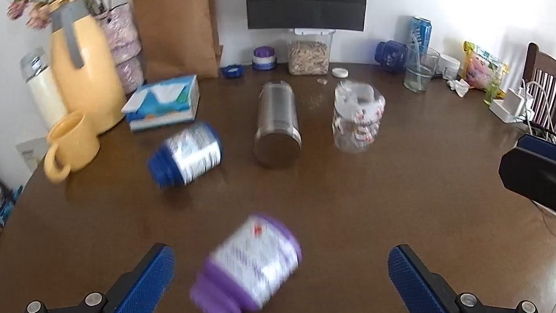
Operator: To make the steel tumbler as far from the camera as the purple bottle @ (251, 267), which way would the steel tumbler need to move, away from the camera or toward the camera?
Robot: toward the camera
Operator: Of two statements, 'the yellow jug is left of the centre' and 'the yellow jug is right of the centre', which is false, the first or the second?
Robot: the second
Operator: A vertical partition drawn in the image halfway between the yellow jug and the purple bottle @ (251, 267) splits the picture in two. Which part holds the purple bottle @ (251, 267): right or left?
Robot: right
Operator: Listing them right to left as the camera sees them, which should I name first, the purple bottle @ (251, 267) or the yellow mug?
Robot: the purple bottle
Operator: Would pushing the blue-capped bottle @ (188, 152) away from the yellow mug send it rightward in this image?
Robot: yes
Operator: Moving leftward in the image from the blue-capped bottle @ (188, 152), is the gripper heading away from or toward the steel tumbler?
Robot: away from
